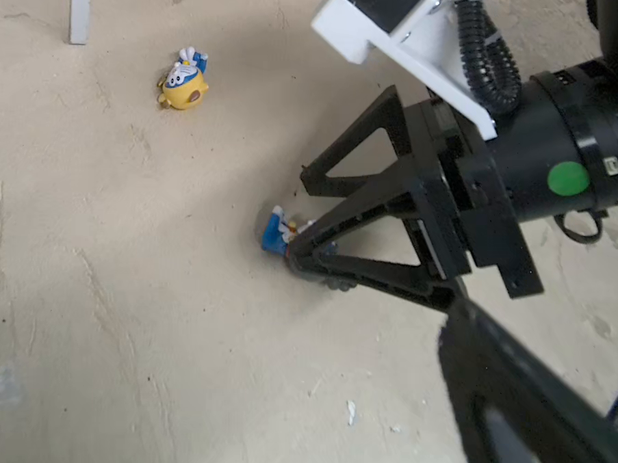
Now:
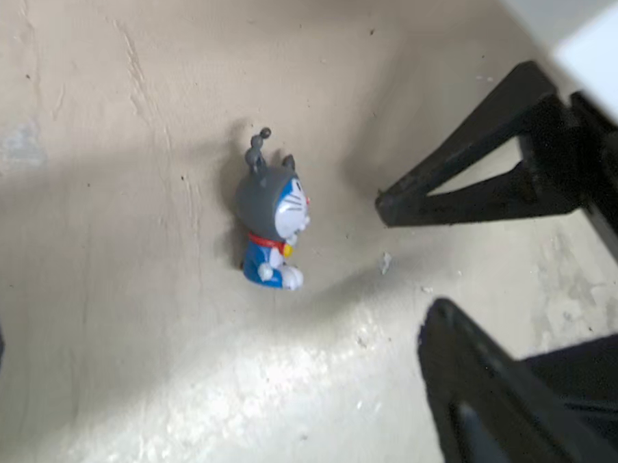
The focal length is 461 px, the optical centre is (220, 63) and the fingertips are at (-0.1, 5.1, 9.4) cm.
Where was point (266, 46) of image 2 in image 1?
[205, 233]
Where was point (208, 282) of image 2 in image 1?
out of view
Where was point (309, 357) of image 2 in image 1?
out of view
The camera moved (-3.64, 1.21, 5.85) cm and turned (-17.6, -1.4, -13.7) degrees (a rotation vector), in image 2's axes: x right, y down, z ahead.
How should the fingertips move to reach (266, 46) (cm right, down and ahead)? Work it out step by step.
Same point in image 1: (205, 233)
Lens distortion: small
Without the rotation = (205, 233) rotated by (17.6, 1.4, 13.7) degrees = (196, 79)
Parallax in x = 196 - 266 = -70 px
Pixels from centre = 196 - 220 = -24 px
Depth = (focal length * move right - pixels from centre * move ahead) / parallax = (461 * (-3.64) - (-24) * 5.85) / (-70) = (-1678.04 - (-140.4)) / (-70) = -1537.64 / (-70) = 22.0 cm
Right of the camera = (x - centre x) * depth / focal length = (266 - 220) * 22.0 / 461 = 2.2 cm
Down from the camera = (y - centre y) * depth / focal length = (46 - 63) * 22.0 / 461 = -0.8 cm
From the fingertips = (right, down, depth) - fingertips = (2.2, -0.8, 22.0) - (-0.1, 5.1, 9.4) = (2.3, -5.9, 12.6) cm
Between the fingers? no
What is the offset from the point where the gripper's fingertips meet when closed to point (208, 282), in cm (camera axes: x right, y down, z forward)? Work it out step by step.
Same point in image 1: out of view, so can't triangulate
Depth by eye: about 18.6 cm
Right of the camera: about -0.5 cm
Down from the camera: about 8.3 cm
From the fingertips = (right, down, depth) - fingertips = (-0.5, 8.3, 18.6) - (-0.1, 5.1, 9.4) = (-0.4, 3.2, 9.2) cm
Between the fingers? no
